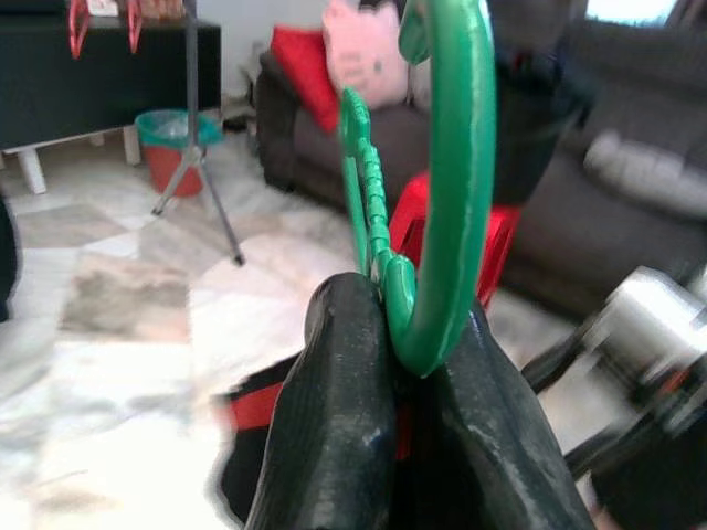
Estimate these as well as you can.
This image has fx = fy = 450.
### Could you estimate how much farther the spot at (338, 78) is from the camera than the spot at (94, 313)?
0.378 m

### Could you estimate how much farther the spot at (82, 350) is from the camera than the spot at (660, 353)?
0.832 m

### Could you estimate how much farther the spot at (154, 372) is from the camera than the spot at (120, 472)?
0.169 m

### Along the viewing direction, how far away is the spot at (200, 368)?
1.045 m

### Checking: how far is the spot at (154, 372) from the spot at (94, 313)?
0.245 m

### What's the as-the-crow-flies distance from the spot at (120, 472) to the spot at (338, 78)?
1.257 m

